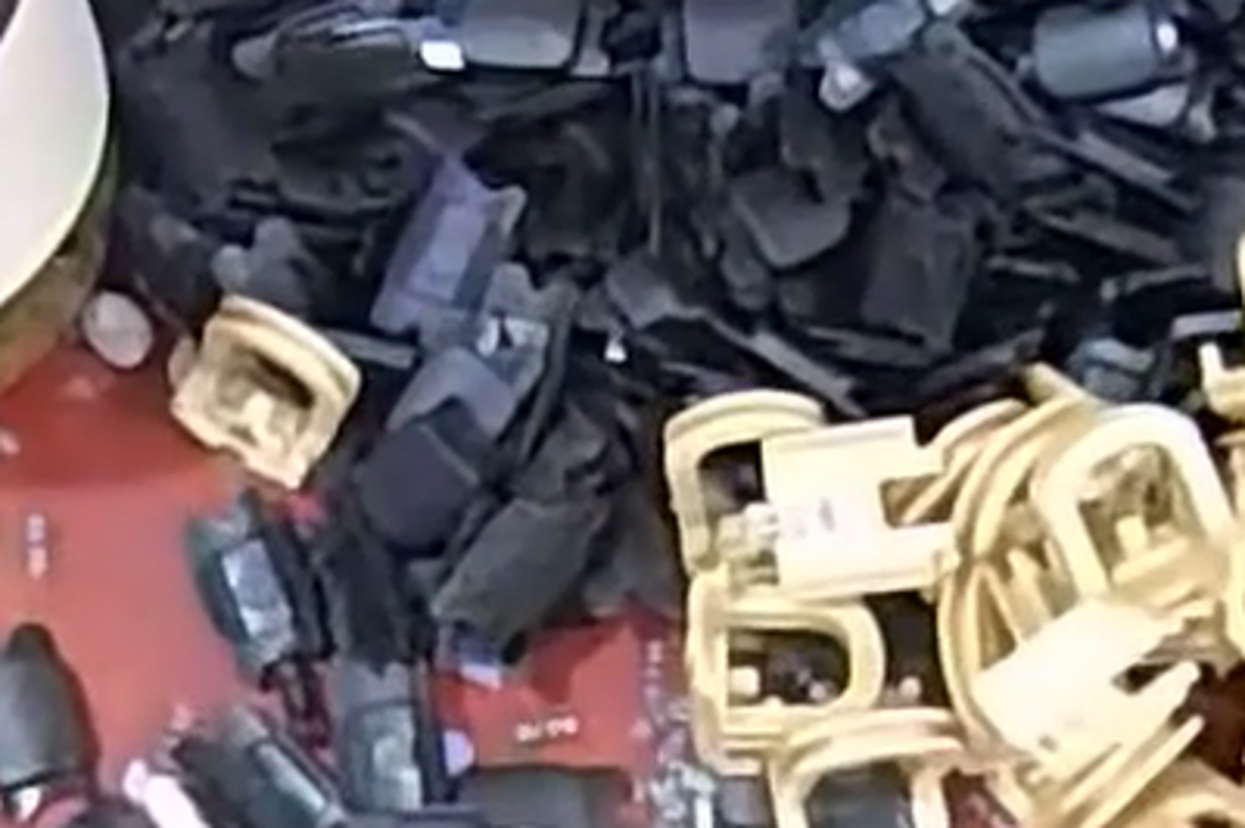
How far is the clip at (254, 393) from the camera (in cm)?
29.0
